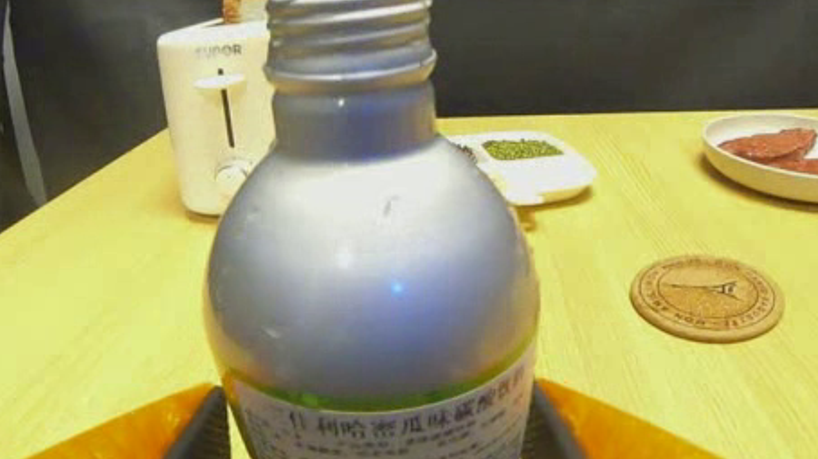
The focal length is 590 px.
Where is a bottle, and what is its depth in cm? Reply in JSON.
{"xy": [372, 301], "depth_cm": 9.1}
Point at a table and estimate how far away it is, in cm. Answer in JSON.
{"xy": [18, 339], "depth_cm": 29.1}
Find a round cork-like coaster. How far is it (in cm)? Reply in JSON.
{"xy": [705, 297], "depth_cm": 27.1}
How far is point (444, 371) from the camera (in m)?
0.093
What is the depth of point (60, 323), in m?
0.309
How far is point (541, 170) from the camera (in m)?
0.462
